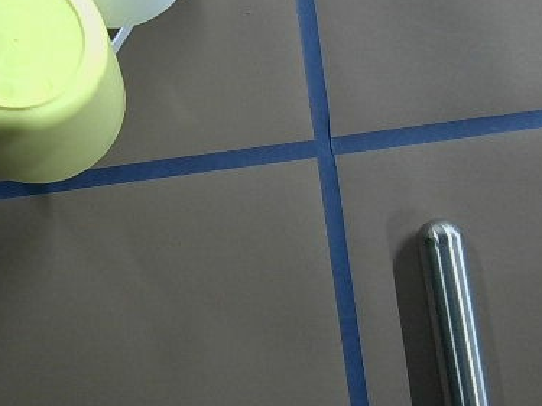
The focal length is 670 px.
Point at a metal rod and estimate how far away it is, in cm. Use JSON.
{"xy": [442, 242], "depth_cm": 34.7}
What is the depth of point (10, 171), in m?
0.26
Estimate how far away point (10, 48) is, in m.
0.21
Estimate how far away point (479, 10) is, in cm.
36.6
